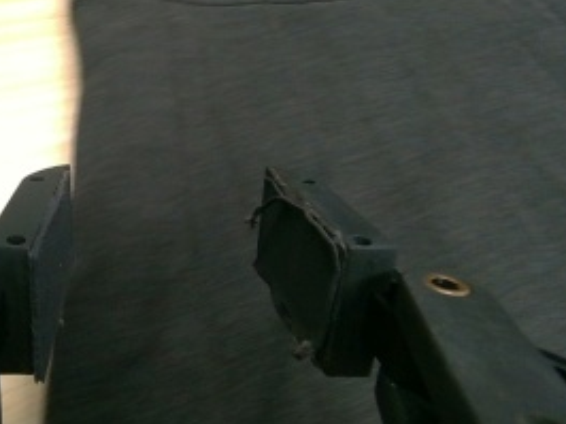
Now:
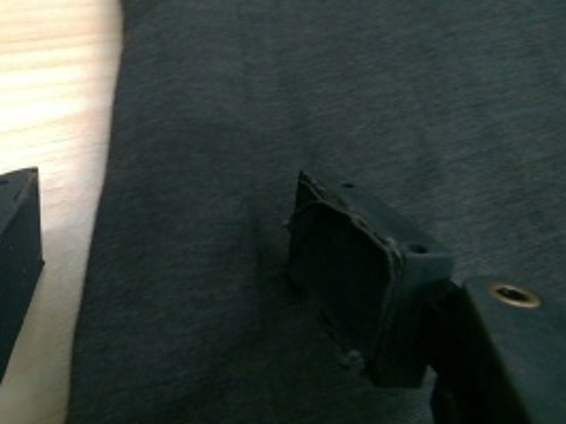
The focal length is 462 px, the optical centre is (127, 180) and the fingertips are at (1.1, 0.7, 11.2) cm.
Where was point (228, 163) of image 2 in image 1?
[165, 177]
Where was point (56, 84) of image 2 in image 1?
[33, 123]
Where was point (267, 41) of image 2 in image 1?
[197, 79]
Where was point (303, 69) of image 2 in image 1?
[226, 99]
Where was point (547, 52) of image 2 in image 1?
[421, 73]
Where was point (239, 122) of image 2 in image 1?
[174, 145]
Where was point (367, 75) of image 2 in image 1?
[277, 101]
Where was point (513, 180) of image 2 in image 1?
[394, 176]
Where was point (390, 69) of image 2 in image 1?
[295, 95]
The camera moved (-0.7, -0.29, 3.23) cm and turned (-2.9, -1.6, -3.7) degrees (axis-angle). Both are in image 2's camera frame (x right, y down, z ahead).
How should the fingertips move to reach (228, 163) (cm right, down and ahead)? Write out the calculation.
Match in image 1: (165, 177)
Lens distortion: small
With the camera's turn undone = (165, 177) rotated by (2.9, 1.6, 3.7) degrees = (179, 156)
Shift in x = 179 - 228 = -49 px
Pixels from centre = 179 - 127 = 52 px
Depth = (focal length * move right - pixels from centre * move ahead) / shift = (462 * (-0.7) - 52 * 3.23) / (-49) = (-323.4 - 167.96) / (-49) = -491.36 / (-49) = 10.0 cm
Right of the camera = (x - centre x) * depth / focal length = (228 - 127) * 10.0 / 462 = 2.2 cm
Down from the camera = (y - centre y) * depth / focal length = (163 - 180) * 10.0 / 462 = -0.4 cm
Offset = (right, down, depth) - fingertips = (2.2, -0.4, 10.0) - (1.1, 0.7, 11.2) = (1.1, -1.1, -1.2) cm
Between the fingers? maybe
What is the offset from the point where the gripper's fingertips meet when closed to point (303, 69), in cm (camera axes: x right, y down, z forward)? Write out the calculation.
Match in image 1: (226, 99)
Lens distortion: small
With the camera's turn undone = (226, 99) rotated by (2.9, 1.6, 3.7) degrees = (247, 81)
Shift in x = 247 - 303 = -56 px
Pixels from centre = 247 - 127 = 120 px
Depth = (focal length * move right - pixels from centre * move ahead) / shift = (462 * (-0.7) - 120 * 3.23) / (-56) = (-323.4 - 387.6) / (-56) = -711 / (-56) = 12.7 cm
Right of the camera = (x - centre x) * depth / focal length = (303 - 127) * 12.7 / 462 = 4.8 cm
Down from the camera = (y - centre y) * depth / focal length = (69 - 180) * 12.7 / 462 = -3.1 cm
Offset = (right, down, depth) - fingertips = (4.8, -3.1, 12.7) - (1.1, 0.7, 11.2) = (3.7, -3.8, 1.5) cm
Between the fingers? no
